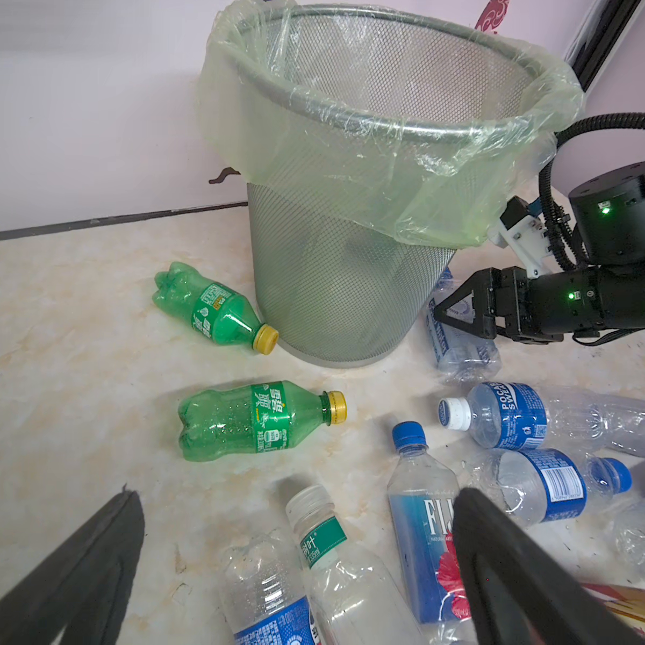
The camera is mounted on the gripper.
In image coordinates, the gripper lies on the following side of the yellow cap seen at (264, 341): right.
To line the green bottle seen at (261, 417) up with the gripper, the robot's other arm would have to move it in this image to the right.
